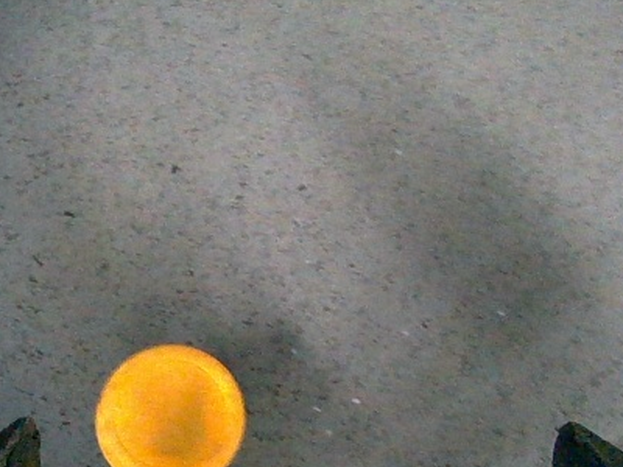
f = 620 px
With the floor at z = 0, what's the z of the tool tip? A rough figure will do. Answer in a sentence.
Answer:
I'd estimate 12 cm.
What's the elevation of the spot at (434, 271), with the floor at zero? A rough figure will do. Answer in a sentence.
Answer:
It's 0 cm up.
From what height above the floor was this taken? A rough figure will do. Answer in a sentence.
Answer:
The camera is at 22 cm.
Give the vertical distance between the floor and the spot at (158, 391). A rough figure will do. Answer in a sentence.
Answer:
Its height is 7 cm.
